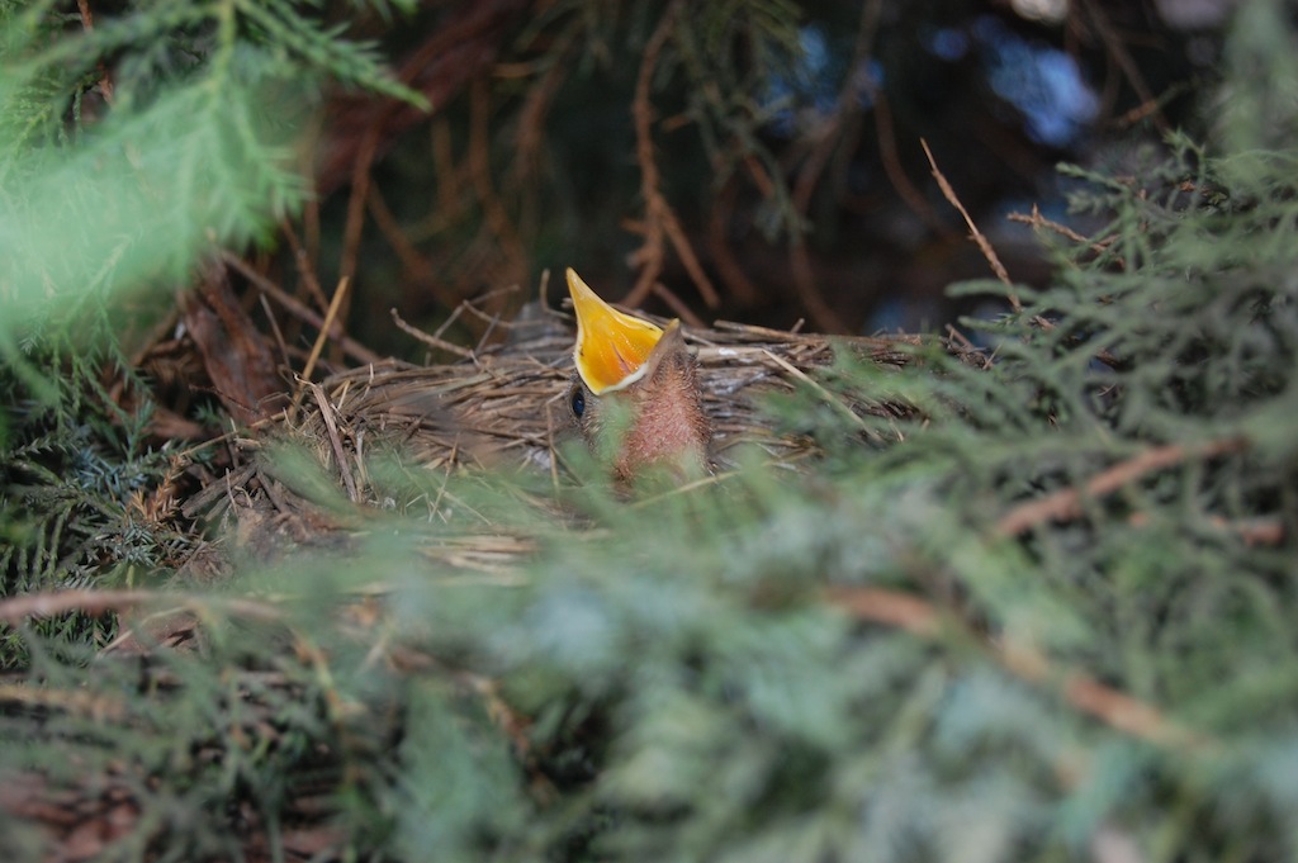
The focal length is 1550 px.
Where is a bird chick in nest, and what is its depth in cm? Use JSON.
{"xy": [635, 390], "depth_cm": 25.8}
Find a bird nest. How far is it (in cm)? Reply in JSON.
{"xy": [507, 426], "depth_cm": 28.0}
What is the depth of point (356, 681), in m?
0.174
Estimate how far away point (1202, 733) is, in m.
0.151
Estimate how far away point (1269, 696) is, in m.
0.152
